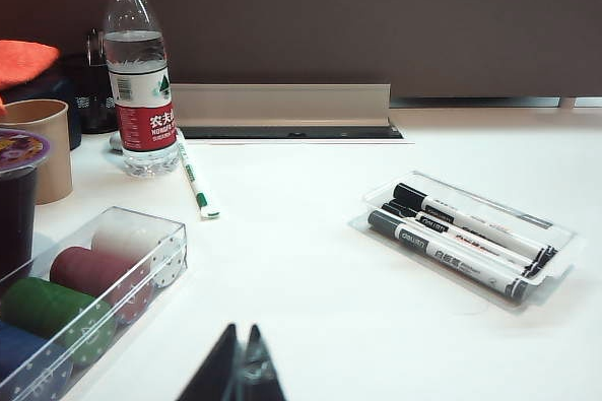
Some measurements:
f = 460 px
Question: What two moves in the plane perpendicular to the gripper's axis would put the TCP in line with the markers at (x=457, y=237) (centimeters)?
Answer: right: 15.4 centimeters; down: 17.2 centimeters

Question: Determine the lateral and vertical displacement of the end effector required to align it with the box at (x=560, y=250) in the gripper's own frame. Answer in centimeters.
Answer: right: 22.3 centimeters; down: 16.0 centimeters

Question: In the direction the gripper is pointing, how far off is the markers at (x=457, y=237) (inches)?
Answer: about 9.9 inches

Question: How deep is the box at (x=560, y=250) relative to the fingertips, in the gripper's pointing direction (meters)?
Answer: about 0.221 meters

